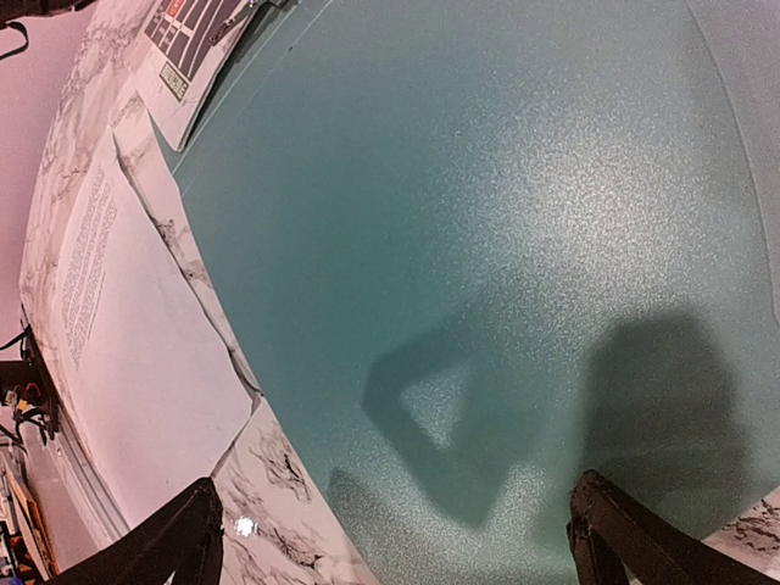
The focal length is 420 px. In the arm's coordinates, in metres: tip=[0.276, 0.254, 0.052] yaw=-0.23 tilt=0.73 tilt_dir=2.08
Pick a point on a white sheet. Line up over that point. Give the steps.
White sheet: pixel (134, 341)
Spot straight below the gripper: (441, 472)
Gap right in the image ≈ -0.198 m
Gap up in the image ≈ 0.037 m
Image right, in the arm's axes = (cos(yaw), sin(yaw)) = (cos(-0.23), sin(-0.23)) = (0.974, -0.228)
Image up, in the arm's axes = (-sin(yaw), cos(yaw)) = (0.228, 0.974)
Move = gap right · image right + gap up · image up = -0.198 · (0.974, -0.228) + 0.037 · (0.228, 0.974) = (-0.184, 0.081) m
New position = tip + move = (0.276, 0.254) + (-0.184, 0.081) = (0.092, 0.335) m
Length of the move = √((-0.184)² + 0.081²) = 0.201 m
Lined up to begin with (within 0.02 m)? 0.201 ≥ 0.02, so no
